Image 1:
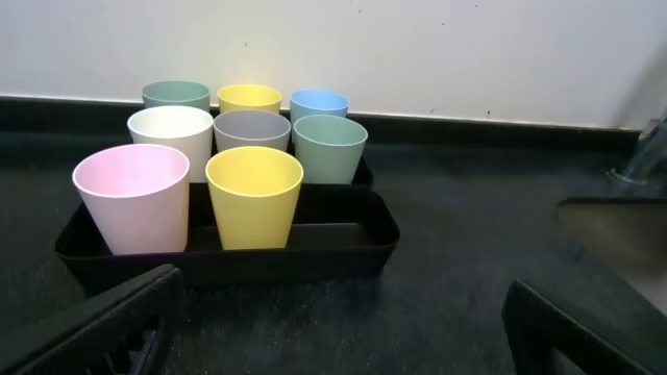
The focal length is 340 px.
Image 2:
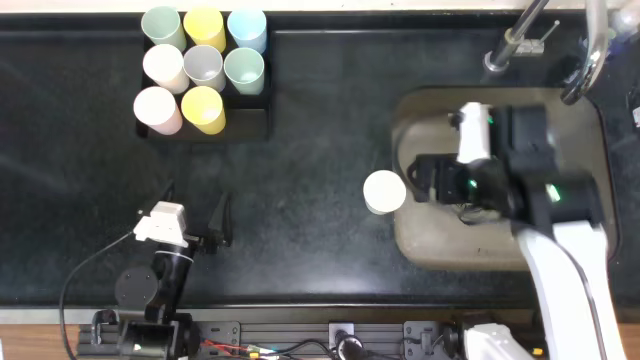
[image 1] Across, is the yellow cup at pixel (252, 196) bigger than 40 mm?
Yes.
